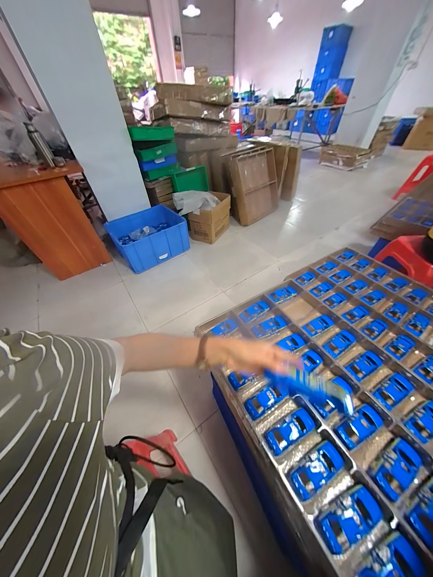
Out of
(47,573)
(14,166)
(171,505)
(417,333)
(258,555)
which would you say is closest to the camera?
(47,573)

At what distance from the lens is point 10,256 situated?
5.705 feet

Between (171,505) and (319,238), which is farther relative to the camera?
(319,238)

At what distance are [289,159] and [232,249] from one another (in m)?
1.29

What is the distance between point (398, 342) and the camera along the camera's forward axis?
2.062 ft

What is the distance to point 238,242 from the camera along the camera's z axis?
180.7 cm

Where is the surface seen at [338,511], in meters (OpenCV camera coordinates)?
(0.244, 0.443, 0.362)

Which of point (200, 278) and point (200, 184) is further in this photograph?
point (200, 184)

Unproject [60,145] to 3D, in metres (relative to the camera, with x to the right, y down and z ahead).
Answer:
(-1.176, -1.080, 1.377)

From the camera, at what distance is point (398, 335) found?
0.65m

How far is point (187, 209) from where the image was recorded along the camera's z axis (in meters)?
1.55

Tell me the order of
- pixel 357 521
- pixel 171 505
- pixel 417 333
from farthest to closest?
pixel 417 333 → pixel 357 521 → pixel 171 505

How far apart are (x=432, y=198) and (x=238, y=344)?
2256mm

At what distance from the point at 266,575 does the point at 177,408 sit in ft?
1.81

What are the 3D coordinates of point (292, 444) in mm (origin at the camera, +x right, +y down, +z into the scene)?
(183, 377, 440)

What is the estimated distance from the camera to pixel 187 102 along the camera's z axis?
4.992 feet

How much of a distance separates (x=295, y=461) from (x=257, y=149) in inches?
98.43

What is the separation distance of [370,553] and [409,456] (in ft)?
0.66

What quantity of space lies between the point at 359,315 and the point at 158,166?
6.369 feet

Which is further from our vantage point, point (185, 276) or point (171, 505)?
point (185, 276)

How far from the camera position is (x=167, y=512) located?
0.987 ft

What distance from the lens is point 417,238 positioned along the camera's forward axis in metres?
0.97

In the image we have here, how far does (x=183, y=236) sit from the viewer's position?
1.60 m
